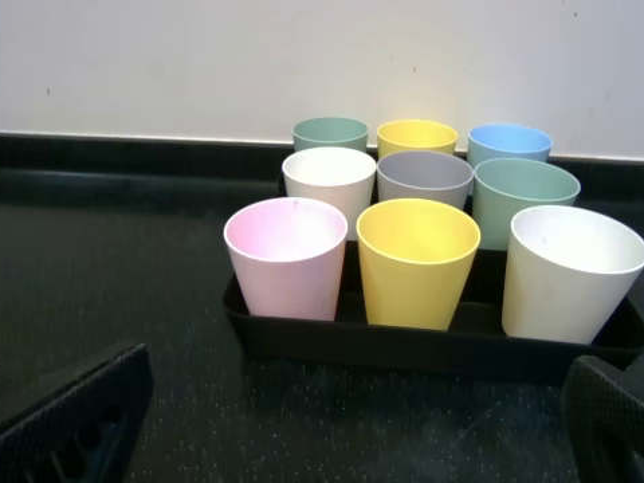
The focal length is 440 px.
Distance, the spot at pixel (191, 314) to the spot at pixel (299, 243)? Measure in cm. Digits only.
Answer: 11.1
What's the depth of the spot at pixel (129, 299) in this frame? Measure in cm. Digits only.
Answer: 38.1
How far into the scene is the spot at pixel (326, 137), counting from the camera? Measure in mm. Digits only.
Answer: 495
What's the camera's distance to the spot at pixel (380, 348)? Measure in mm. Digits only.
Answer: 292
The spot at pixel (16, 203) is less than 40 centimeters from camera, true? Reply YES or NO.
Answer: NO
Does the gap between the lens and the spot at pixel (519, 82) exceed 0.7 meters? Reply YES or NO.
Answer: NO
